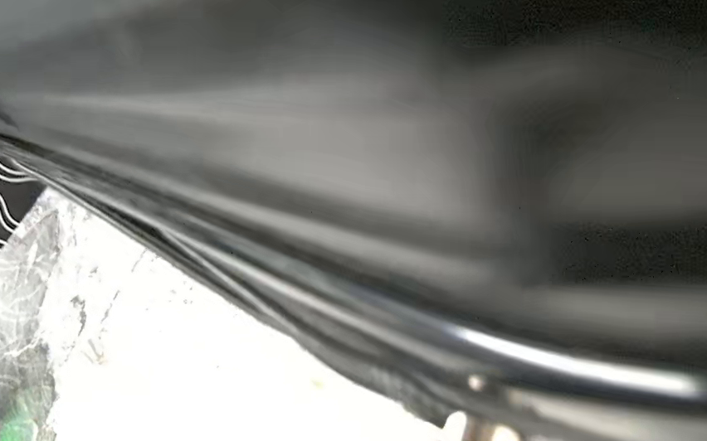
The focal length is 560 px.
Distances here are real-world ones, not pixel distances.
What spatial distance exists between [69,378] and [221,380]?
0.479ft

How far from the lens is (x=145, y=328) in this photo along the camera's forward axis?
1.100 feet

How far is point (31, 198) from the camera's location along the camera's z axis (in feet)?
2.036

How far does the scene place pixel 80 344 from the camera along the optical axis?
1.225 feet

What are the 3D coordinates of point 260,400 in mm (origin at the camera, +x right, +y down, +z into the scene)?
(-40, 75, 248)

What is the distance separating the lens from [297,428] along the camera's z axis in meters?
0.227

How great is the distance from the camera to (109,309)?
0.372 m

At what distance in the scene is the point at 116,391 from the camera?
321mm

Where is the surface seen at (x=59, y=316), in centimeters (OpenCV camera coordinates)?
(-20.7, 6.5, 41.3)

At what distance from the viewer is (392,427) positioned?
198mm

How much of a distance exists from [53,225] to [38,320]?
0.325ft

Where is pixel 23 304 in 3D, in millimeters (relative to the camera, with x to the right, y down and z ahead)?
(-257, 63, 460)

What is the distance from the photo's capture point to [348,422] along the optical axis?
0.212 m

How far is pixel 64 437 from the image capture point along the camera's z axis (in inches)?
13.05
